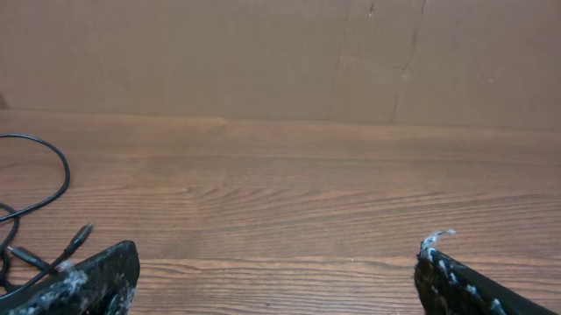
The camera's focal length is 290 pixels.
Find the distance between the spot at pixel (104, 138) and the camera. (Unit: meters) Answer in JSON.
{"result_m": 0.497}
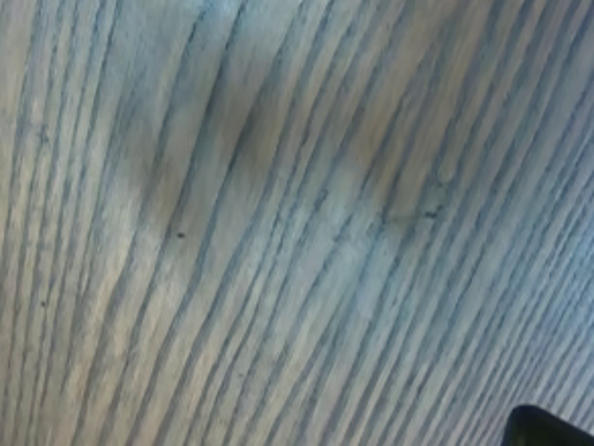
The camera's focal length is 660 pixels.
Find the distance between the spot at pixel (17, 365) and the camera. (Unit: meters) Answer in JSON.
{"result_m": 0.203}
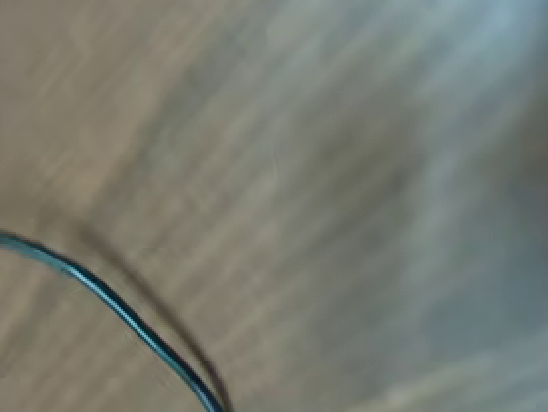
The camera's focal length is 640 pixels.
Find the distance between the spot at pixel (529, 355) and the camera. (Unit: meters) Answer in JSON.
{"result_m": 0.175}
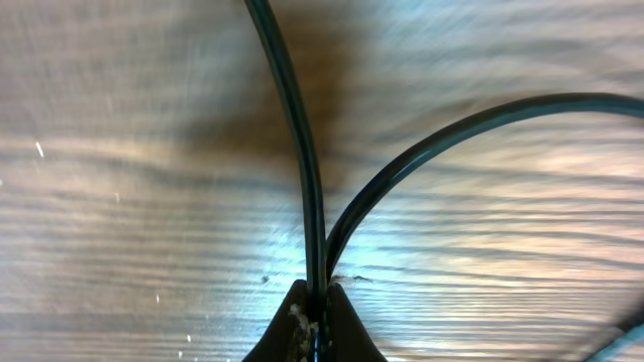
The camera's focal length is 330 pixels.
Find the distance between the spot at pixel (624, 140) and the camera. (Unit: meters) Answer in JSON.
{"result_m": 0.101}
